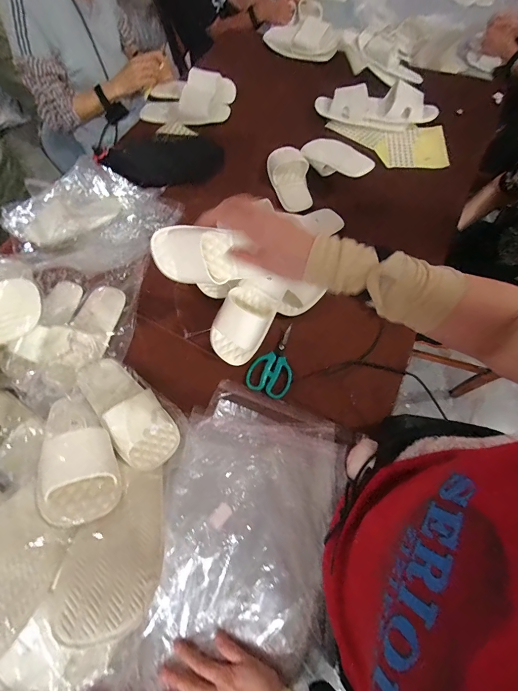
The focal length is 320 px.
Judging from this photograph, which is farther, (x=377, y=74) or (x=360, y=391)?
(x=377, y=74)

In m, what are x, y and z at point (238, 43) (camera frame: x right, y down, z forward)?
(-0.073, -1.077, 1.148)

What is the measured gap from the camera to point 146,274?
72.7cm

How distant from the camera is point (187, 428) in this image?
58.1 centimetres

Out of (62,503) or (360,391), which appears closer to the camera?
(62,503)

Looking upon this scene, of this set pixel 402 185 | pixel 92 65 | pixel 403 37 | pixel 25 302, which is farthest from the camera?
pixel 403 37

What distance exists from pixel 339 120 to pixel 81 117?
0.775m

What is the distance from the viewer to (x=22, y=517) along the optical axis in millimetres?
418

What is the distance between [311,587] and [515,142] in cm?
147.7

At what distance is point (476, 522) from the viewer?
22.0 cm

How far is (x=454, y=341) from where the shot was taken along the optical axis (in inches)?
13.88

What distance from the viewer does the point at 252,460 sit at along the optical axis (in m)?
0.557

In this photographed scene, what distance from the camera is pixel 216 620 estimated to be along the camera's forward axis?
1.540 ft

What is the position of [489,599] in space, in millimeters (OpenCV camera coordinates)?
(139, 153, 194)

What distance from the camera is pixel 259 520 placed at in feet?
1.708

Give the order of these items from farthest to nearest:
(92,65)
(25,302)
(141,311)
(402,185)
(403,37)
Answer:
(403,37) > (92,65) > (402,185) > (141,311) > (25,302)

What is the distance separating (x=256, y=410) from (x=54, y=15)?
1149 millimetres

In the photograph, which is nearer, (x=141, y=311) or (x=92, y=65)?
(x=141, y=311)

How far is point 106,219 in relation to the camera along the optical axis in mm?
767

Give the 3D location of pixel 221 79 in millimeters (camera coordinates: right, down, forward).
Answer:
(-115, -817, 989)

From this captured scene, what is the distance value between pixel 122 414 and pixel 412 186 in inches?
34.67

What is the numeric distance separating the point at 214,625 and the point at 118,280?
664 mm

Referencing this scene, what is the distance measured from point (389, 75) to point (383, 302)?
42.26 inches
